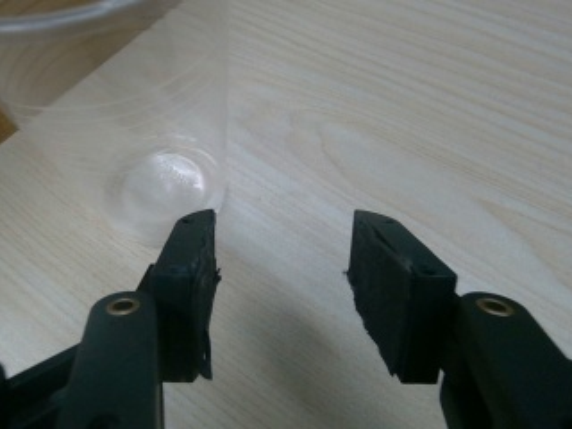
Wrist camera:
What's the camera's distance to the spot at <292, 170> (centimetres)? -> approx. 15.9 centimetres
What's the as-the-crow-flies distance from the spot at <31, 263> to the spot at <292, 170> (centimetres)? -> approx. 10.4 centimetres
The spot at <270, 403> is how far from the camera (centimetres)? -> approx. 11.6 centimetres
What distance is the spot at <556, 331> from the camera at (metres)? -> approx. 0.134 metres
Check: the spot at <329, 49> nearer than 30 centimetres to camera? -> yes
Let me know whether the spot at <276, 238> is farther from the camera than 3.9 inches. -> yes
